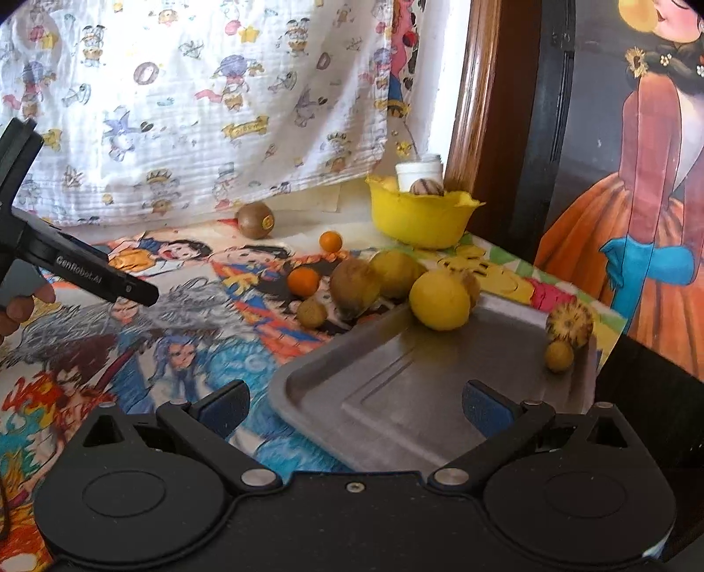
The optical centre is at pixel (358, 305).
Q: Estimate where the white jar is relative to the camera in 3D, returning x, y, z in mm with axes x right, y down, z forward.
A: (103, -210, 501)
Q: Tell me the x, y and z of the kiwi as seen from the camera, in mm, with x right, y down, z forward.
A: (-150, -125, 469)
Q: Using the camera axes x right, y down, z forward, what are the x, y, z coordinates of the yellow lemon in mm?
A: (77, -3, 296)
